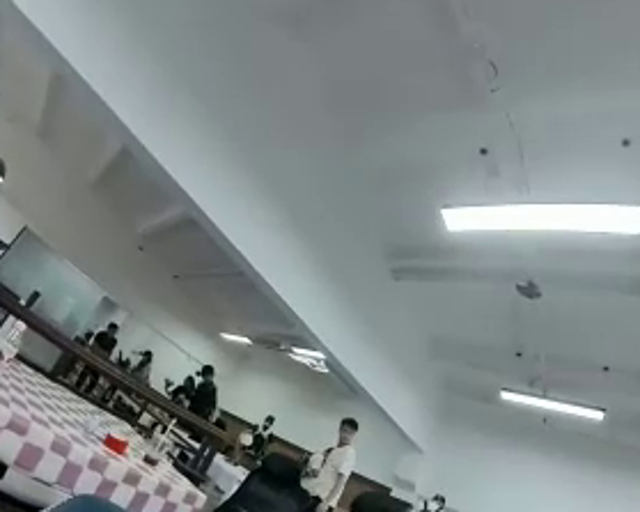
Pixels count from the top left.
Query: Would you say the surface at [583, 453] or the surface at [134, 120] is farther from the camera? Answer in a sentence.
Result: Between the surface at [583, 453] and the surface at [134, 120], the more distant from the lens is the surface at [583, 453].
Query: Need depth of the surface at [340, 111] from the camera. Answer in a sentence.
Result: Relative to the camera, the surface at [340, 111] sits at a depth of 321 cm.
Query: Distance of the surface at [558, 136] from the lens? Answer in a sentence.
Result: Measured from the camera, the surface at [558, 136] is 229 cm away.
